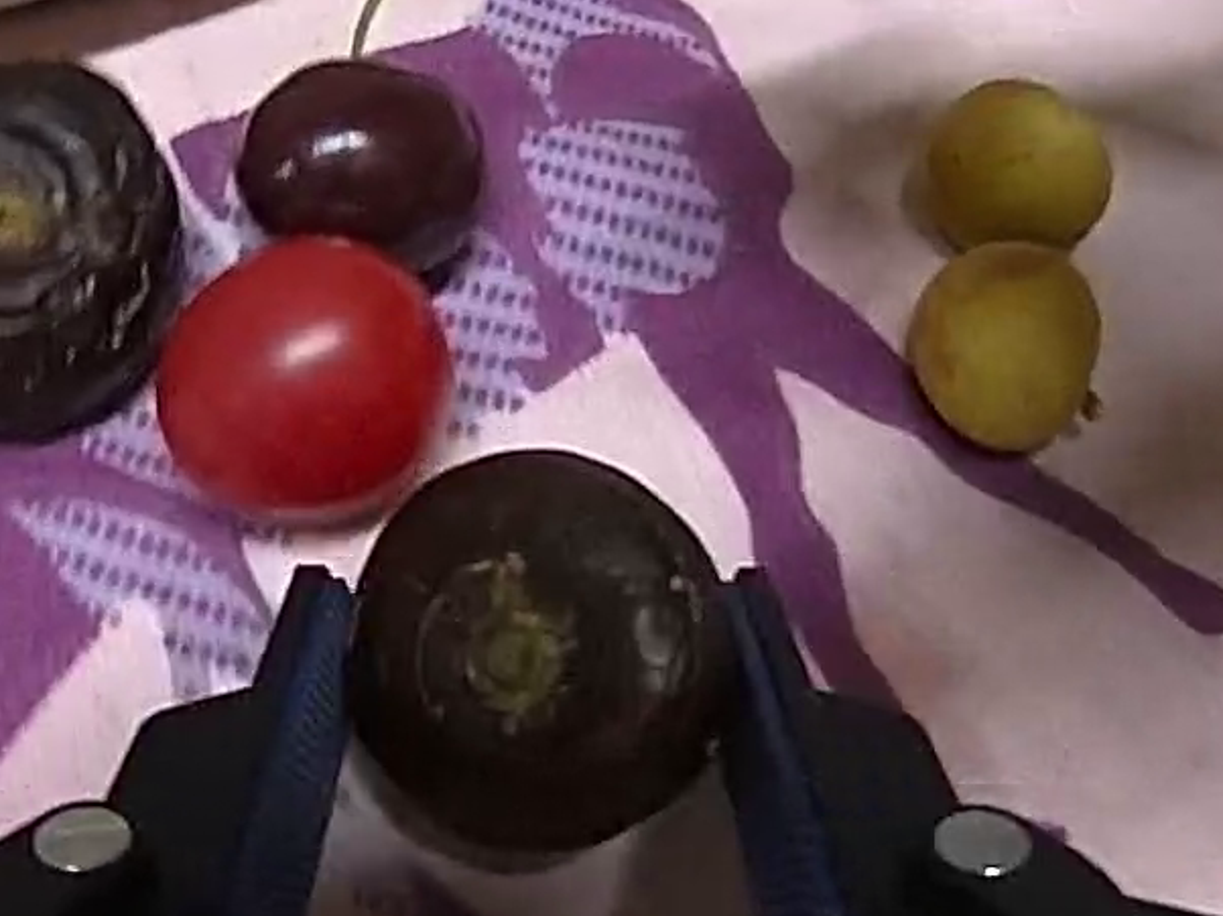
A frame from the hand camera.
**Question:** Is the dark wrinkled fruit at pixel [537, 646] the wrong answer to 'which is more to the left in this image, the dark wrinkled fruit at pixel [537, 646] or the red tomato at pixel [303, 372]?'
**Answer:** Yes

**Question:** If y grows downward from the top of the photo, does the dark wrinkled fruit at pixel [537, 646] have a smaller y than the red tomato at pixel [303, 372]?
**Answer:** No

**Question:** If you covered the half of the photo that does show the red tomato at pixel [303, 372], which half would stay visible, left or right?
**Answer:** Right

